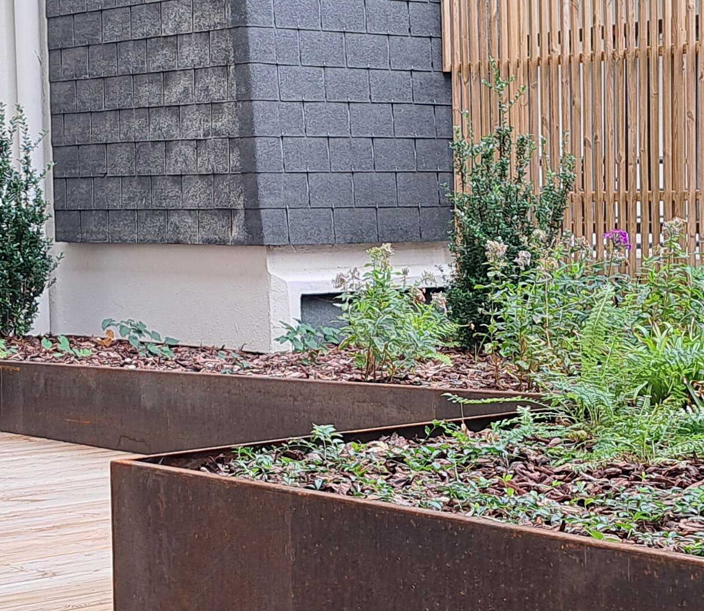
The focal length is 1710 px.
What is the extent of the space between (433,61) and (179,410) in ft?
9.84

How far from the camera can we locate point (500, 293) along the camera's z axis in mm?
6435

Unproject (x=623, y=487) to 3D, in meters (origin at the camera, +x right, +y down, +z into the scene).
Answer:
(0.62, 0.42, 3.90)

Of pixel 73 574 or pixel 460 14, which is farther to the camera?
pixel 460 14

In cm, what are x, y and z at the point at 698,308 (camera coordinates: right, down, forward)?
(118, 1, 580)

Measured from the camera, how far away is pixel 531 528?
10.7 ft

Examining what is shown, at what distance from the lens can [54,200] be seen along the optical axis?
10.2m

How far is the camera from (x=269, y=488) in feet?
12.4

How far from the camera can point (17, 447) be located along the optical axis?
7668 mm

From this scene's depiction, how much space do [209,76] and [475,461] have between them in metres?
5.00

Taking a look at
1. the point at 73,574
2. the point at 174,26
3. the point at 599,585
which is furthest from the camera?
the point at 174,26

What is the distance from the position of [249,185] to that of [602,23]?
1.96m

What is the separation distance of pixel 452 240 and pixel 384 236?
4.60 ft

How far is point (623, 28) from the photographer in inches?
332

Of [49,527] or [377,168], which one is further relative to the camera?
[377,168]

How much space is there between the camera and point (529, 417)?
4713 mm

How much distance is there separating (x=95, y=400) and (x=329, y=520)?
4.27m

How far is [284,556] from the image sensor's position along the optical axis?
3.76 meters

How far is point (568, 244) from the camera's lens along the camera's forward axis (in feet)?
25.1

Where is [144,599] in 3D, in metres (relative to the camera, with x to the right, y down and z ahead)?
(-0.51, 0.72, 4.18)

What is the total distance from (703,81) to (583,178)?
872 millimetres

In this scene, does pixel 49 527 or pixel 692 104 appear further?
pixel 692 104

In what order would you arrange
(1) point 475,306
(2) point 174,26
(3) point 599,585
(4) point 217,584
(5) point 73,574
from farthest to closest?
(2) point 174,26
(1) point 475,306
(5) point 73,574
(4) point 217,584
(3) point 599,585
